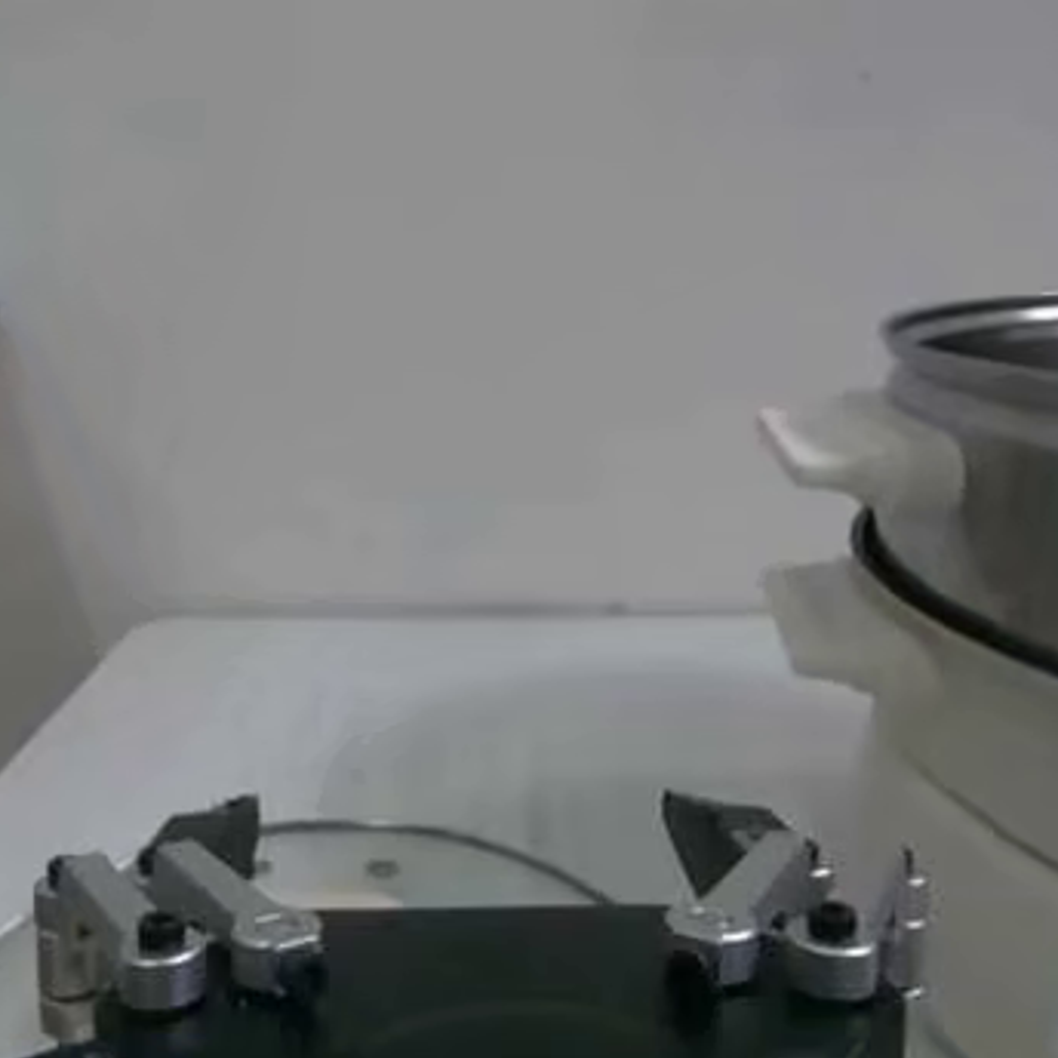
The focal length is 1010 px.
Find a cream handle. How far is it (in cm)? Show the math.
Position in the image: (850, 447)
Edge pixels: (770, 452), (958, 452)
Apparent size = 958 − 770 = 188 px
Physical size ≈ 5.1 cm
Distance = focal length × physical size / apparent size = 1010 × 5.1 / 188 = 27.4 cm
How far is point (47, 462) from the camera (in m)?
0.702
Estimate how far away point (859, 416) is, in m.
0.307
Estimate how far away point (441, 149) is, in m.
0.605
